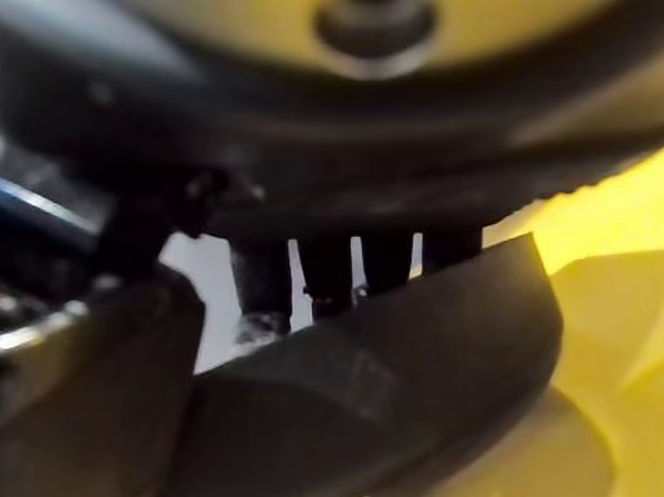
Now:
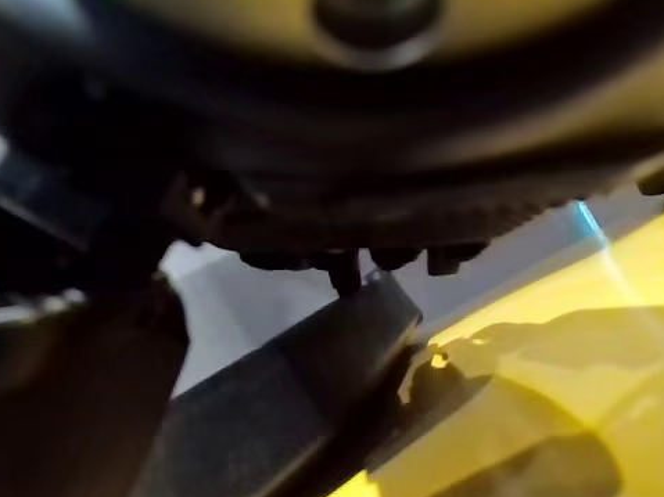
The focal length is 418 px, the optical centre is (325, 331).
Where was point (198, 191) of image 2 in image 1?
on the gripper
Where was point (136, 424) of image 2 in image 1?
on the gripper
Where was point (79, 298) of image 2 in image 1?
on the gripper
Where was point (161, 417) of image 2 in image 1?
on the gripper
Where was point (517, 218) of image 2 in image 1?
on the gripper
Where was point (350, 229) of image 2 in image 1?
on the gripper
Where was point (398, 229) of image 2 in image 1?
on the gripper
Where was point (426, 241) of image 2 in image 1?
on the gripper
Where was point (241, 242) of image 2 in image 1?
on the gripper
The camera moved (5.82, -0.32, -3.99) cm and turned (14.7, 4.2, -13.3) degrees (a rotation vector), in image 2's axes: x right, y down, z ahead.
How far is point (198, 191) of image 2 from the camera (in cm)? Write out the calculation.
Match in image 1: it moves with the camera, so can't triangulate
Depth ~ 5.3 cm
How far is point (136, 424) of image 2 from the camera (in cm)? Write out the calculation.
Match in image 1: it moves with the camera, so can't triangulate
Depth ~ 5.7 cm
